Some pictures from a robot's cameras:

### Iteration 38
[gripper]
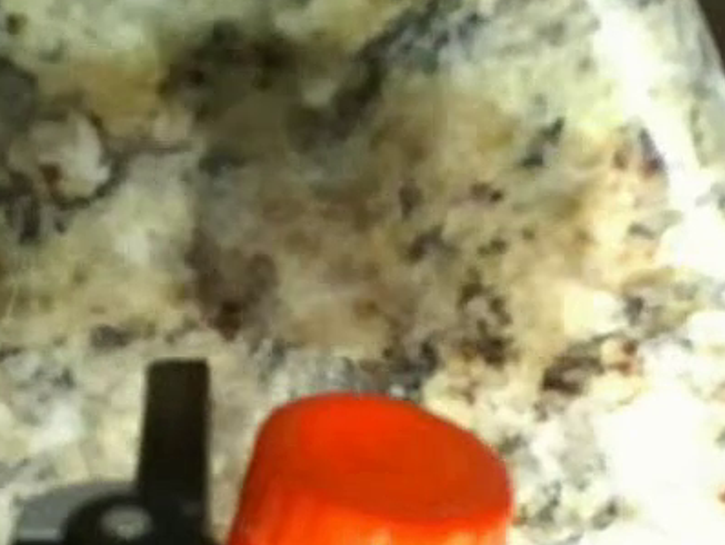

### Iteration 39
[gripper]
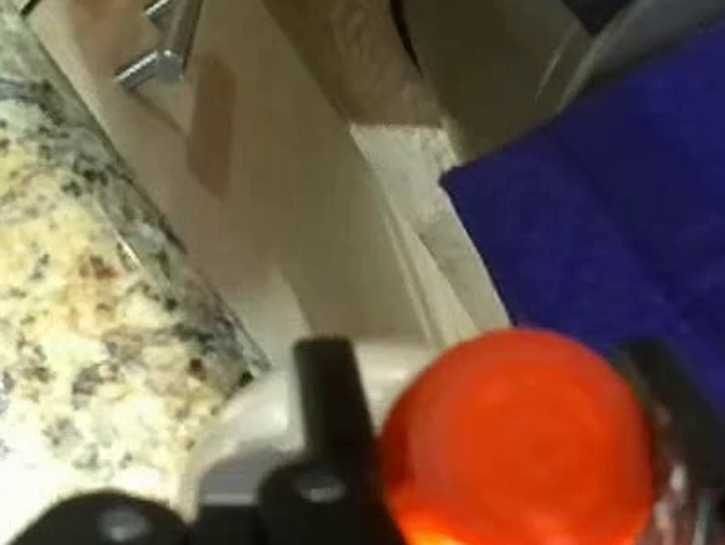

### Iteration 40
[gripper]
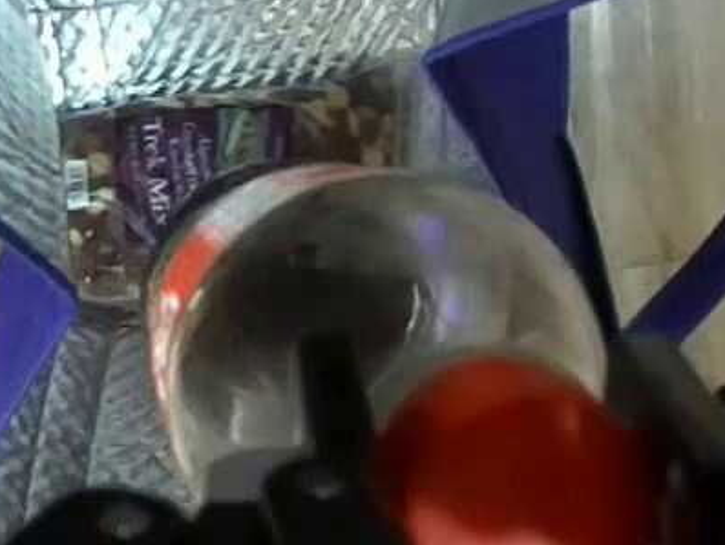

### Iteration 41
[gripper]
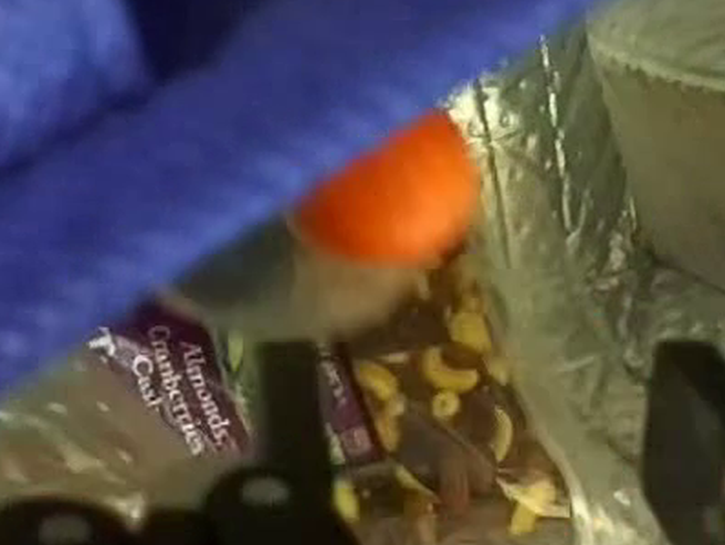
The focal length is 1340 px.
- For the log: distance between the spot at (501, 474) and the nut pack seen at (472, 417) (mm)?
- 20 mm.
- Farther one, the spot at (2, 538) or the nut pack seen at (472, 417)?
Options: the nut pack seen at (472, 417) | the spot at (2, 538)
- the nut pack seen at (472, 417)
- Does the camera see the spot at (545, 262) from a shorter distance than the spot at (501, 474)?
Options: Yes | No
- No
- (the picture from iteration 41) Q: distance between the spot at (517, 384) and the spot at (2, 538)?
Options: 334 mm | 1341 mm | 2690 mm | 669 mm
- 334 mm
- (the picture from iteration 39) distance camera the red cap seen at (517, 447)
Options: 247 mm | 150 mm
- 150 mm
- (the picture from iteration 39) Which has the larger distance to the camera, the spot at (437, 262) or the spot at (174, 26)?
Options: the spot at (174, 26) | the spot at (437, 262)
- the spot at (437, 262)
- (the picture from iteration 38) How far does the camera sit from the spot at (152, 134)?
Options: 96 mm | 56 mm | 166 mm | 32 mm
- 166 mm
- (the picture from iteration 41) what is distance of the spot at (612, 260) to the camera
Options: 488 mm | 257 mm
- 488 mm
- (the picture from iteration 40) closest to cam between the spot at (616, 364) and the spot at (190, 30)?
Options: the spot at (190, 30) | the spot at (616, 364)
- the spot at (616, 364)
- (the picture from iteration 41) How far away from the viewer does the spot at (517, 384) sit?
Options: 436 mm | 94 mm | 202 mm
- 436 mm
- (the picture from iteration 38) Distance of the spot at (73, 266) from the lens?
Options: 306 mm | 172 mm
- 172 mm
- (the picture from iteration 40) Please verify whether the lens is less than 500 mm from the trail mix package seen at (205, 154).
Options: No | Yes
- No
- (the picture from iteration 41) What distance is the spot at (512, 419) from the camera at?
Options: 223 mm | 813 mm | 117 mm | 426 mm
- 426 mm
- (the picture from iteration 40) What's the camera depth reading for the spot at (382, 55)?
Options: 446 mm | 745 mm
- 745 mm
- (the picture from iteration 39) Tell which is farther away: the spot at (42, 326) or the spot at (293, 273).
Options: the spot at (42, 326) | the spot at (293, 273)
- the spot at (293, 273)
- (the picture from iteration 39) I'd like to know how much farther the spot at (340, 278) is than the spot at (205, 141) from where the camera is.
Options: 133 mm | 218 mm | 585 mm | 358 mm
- 133 mm
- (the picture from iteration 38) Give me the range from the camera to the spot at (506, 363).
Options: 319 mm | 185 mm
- 185 mm
